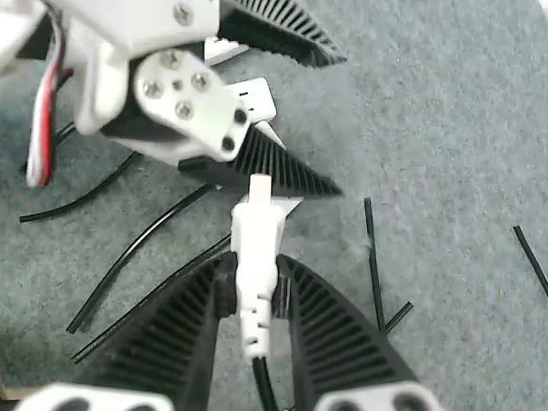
Compared with point [4, 116], point [256, 73] is farther from the lens by 4.6 cm.
From the viewpoint, point [501, 27] is farther than point [171, 280] by approximately 10.2 cm.
The distance between the lens and point [443, 345] is 33.9 cm.
In camera coordinates, point [543, 290] has a depth of 37.8 cm.
